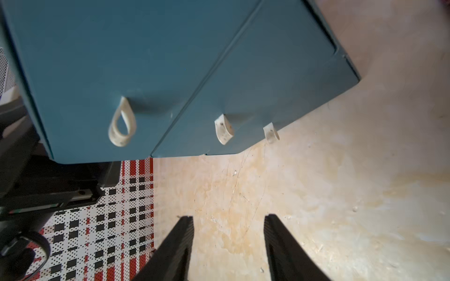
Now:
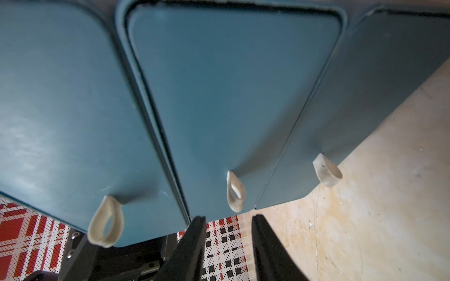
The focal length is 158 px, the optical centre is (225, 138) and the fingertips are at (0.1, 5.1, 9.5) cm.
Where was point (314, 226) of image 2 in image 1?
[238, 174]
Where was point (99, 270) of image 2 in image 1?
[18, 188]
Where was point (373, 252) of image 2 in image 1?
[272, 186]
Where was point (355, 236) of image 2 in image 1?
[265, 178]
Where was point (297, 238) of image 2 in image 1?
[220, 183]
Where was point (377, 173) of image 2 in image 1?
[291, 143]
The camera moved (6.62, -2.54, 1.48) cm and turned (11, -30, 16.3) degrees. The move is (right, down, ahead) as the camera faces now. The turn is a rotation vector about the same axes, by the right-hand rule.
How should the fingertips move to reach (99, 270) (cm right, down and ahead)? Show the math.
Match in image 1: (18, 188)
Lens distortion: small
With the camera's turn undone = (18, 188) rotated by (-11, 30, -16.3) degrees = (168, 232)
Disparity in x = 168 − 99 = 69 px
Pixels from centre = 168 − 225 = -57 px
Depth = (focal length × move right − pixels from centre × move ahead) ÷ disparity = (158 × 6.62 − (-57) × 1.48) ÷ 69 = (1045.96 − (-84.36)) ÷ 69 = 1130.32 ÷ 69 = 16.4 cm
Right of the camera ≈ -13.2 cm
Down from the camera ≈ 12.9 cm
From the fingertips = (right, down, depth) − fingertips = (-13.2, 12.9, 16.4) − (0.1, 5.1, 9.5) = (-13.3, 7.8, 6.9) cm
Would closing now pinch that exact spot? no
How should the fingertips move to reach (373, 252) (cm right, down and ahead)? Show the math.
Match in image 1: (272, 186)
Lens distortion: small
With the camera's turn undone = (272, 186) rotated by (-11, 30, -16.3) degrees = (431, 213)
Disparity in x = 431 − 373 = 58 px
Pixels from centre = 431 − 225 = 206 px
Depth = (focal length × move right − pixels from centre × move ahead) ÷ disparity = (158 × 6.62 − 206 × 1.48) ÷ 58 = (1045.96 − 304.88) ÷ 58 = 741.08 ÷ 58 = 12.8 cm
Right of the camera ≈ 12.0 cm
Down from the camera ≈ 8.7 cm
From the fingertips = (right, down, depth) − fingertips = (12.0, 8.7, 12.8) − (0.1, 5.1, 9.5) = (11.9, 3.6, 3.3) cm
Would closing now pinch that exact spot? no
